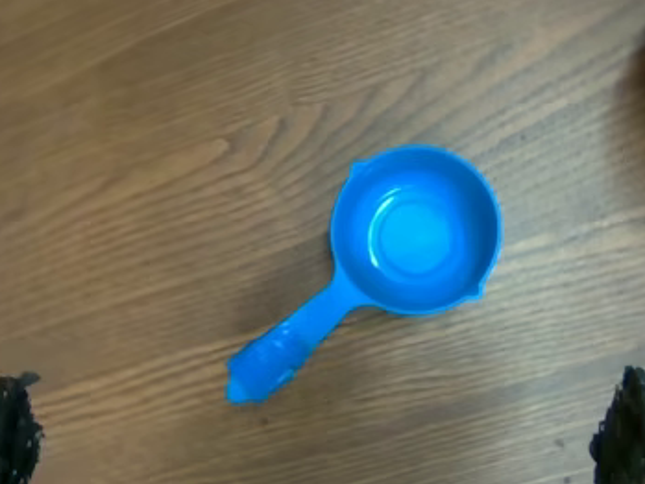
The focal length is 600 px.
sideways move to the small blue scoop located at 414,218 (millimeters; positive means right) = +50
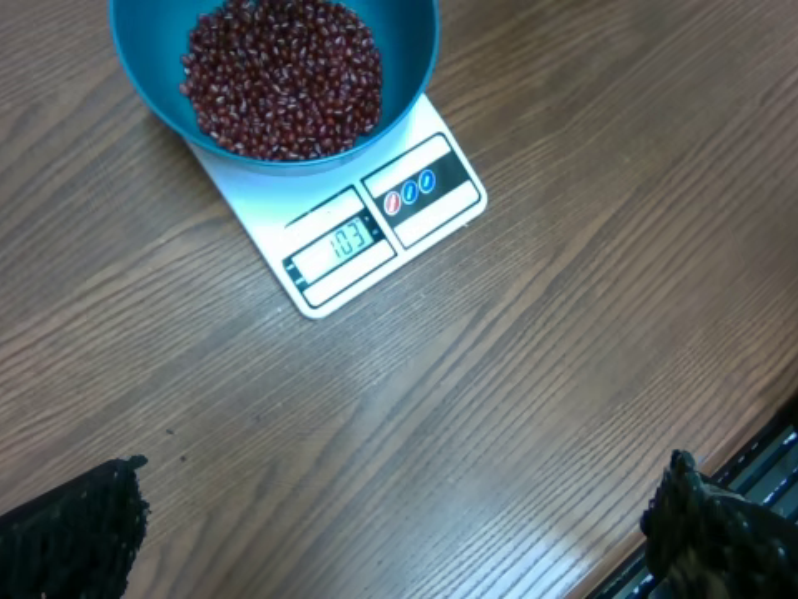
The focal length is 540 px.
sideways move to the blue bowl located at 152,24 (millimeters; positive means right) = -142
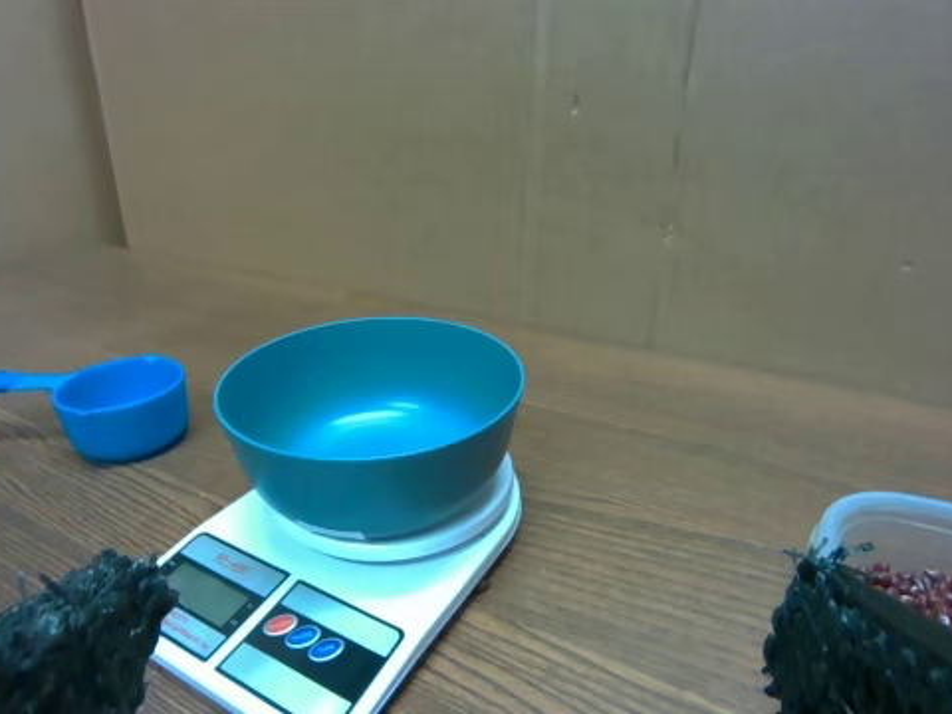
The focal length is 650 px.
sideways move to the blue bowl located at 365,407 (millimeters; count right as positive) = -76
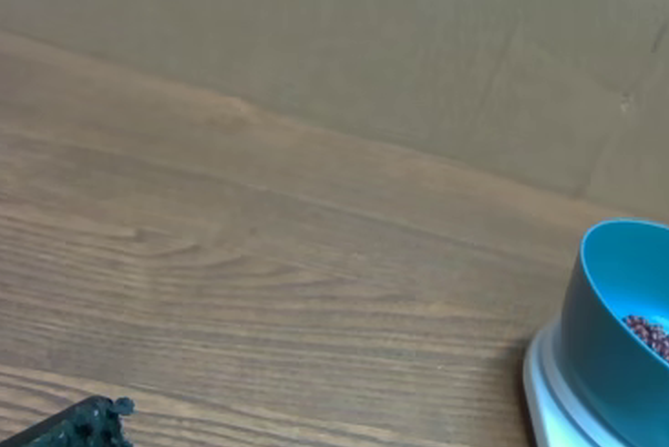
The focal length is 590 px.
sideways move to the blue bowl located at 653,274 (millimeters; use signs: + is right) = +158
